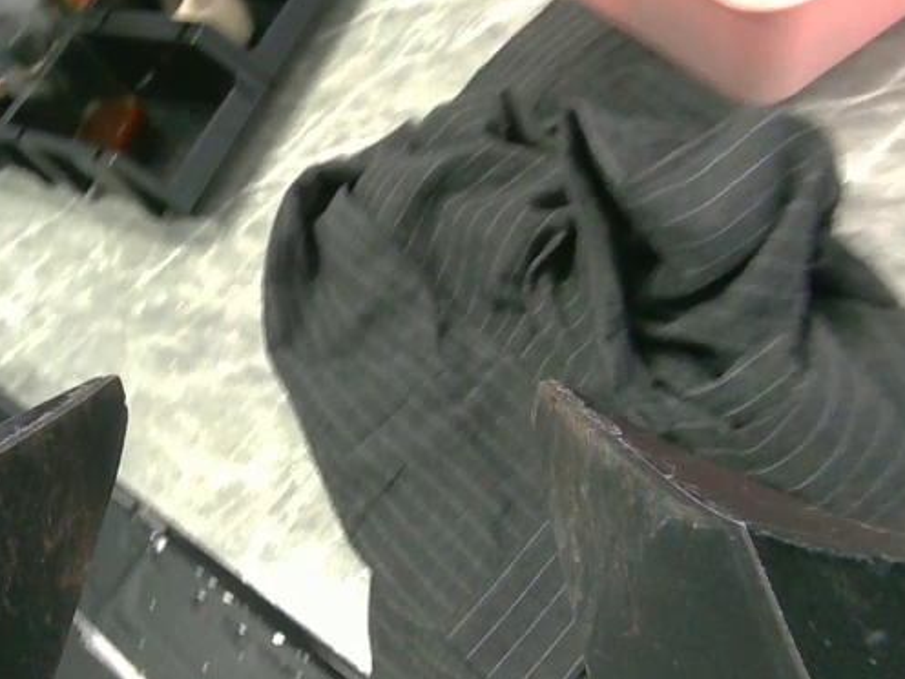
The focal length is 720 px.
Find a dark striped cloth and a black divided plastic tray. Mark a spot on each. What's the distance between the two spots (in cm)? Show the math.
Dark striped cloth: pixel (601, 227), depth ≈ 29.5 cm
Black divided plastic tray: pixel (203, 86), depth ≈ 56.3 cm
Offset in the image plane ≈ 26.1 cm
Depth offset = 56.3 - 29.5 = 26.8 cm
Distance = √(offset in the image plane² + depth offset²) = √(26.1² + 26.8²) = 37.4 cm
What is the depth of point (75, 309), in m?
0.544
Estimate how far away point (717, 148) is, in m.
0.279
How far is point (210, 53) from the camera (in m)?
0.513
